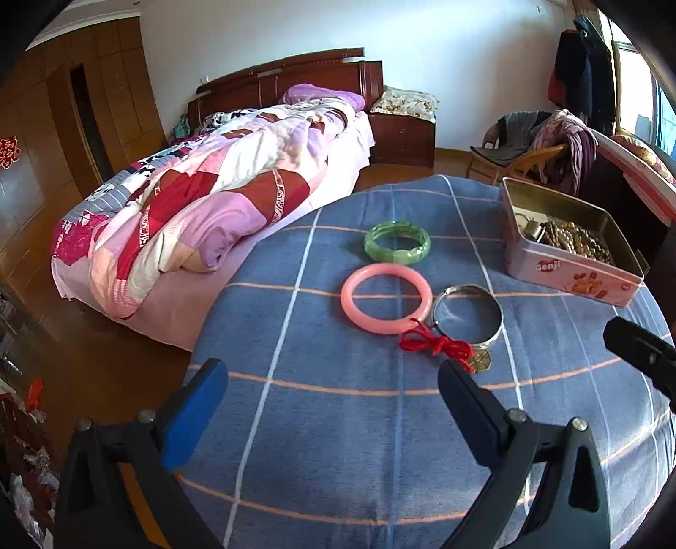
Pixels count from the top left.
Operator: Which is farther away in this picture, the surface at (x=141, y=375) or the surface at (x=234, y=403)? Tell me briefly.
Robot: The surface at (x=141, y=375) is more distant.
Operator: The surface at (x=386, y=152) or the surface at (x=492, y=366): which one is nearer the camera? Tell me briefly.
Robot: The surface at (x=492, y=366) is in front.
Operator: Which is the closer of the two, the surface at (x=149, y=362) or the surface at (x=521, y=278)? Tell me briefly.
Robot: Pretty sure it's the surface at (x=521, y=278).
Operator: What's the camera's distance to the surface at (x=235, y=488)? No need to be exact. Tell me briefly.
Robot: Estimated at 4 in.
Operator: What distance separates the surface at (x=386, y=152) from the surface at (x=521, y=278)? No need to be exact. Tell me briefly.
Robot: Estimated: 78 in.
